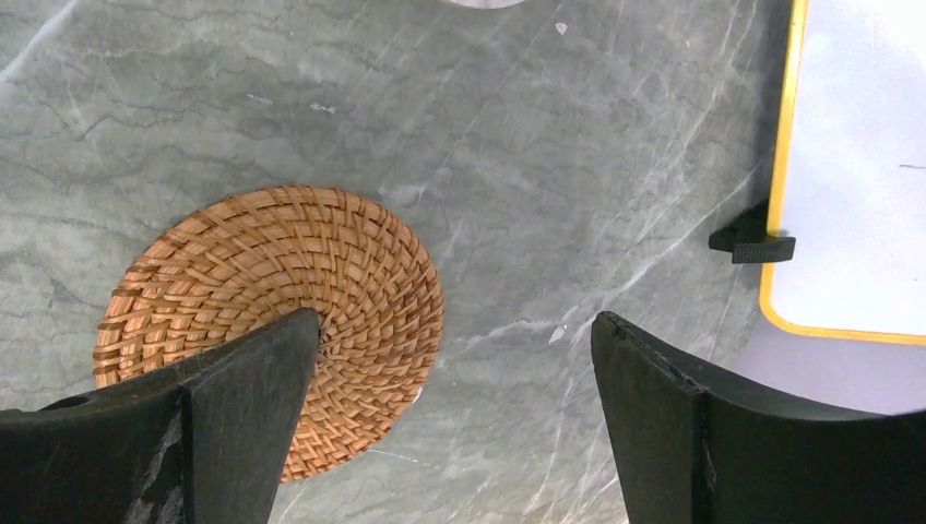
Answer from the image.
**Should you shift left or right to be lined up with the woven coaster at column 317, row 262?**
left

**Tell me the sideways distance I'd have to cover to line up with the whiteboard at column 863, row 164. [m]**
right 0.197m

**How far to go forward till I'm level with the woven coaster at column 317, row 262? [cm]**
1.2cm

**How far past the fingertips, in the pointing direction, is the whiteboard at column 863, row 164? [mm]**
103mm

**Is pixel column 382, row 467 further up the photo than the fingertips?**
no

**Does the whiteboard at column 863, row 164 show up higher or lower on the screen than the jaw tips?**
higher

